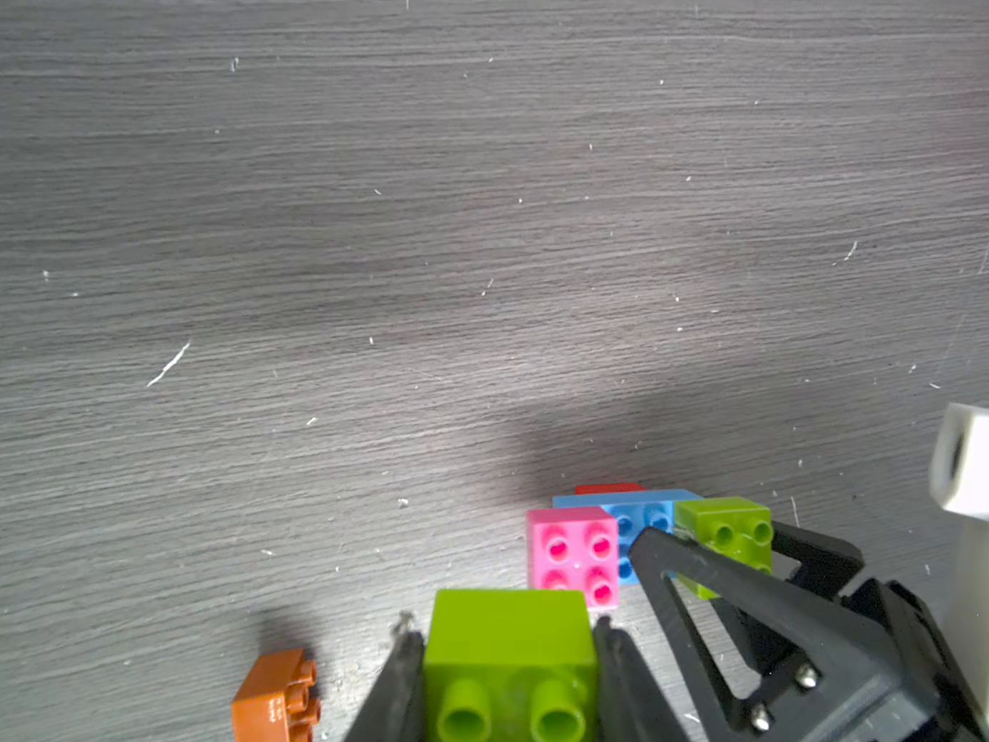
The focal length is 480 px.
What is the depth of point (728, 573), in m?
0.16
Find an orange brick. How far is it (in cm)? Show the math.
Position in the image: (274, 705)
Edge pixels: (233, 723), (320, 711)
Size in the image = √((320 − 233)² + (723 − 711)²) = 88 px
Physical size ≈ 3.5 cm
Depth = focal length × physical size ÷ size in the image = 480 × 3.5 ÷ 88 = 19.1 cm
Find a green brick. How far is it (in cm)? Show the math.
Position in the image: (508, 654)
Edge pixels: (426, 704), (595, 705)
Size in the image = √((595 − 426)² + (705 − 704)²) = 169 px
Physical size ≈ 2.7 cm
Depth = focal length × physical size ÷ size in the image = 480 × 2.7 ÷ 169 = 7.7 cm
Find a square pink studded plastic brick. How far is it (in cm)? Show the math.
Position in the image: (570, 538)
Edge pixels: (529, 559), (618, 557)
Size in the image = √((618 − 529)² + (559 − 557)²) = 89 px
Physical size ≈ 3.2 cm
Depth = focal length × physical size ÷ size in the image = 480 × 3.2 ÷ 89 = 17.3 cm
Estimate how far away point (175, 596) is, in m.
0.20
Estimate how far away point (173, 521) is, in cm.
20.3
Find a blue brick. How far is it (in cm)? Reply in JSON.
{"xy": [642, 510], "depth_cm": 20.0}
